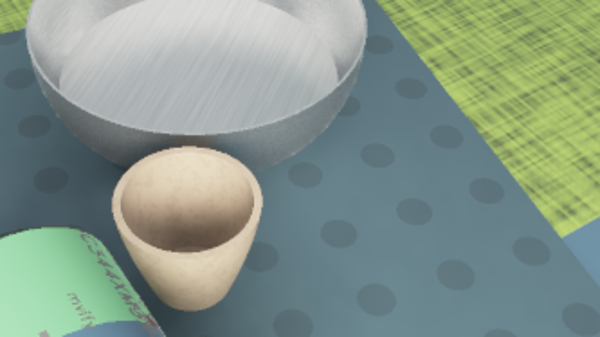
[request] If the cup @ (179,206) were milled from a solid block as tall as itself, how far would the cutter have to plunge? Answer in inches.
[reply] approximately 1.6 in
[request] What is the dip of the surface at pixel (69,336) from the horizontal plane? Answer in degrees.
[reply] approximately 8°
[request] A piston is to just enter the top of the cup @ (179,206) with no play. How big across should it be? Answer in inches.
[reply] approximately 1.7 in
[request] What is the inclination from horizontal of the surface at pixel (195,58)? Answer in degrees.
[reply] approximately 0°
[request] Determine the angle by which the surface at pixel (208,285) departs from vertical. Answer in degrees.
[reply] approximately 14°
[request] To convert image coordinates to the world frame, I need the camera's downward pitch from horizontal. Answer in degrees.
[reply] approximately 46°
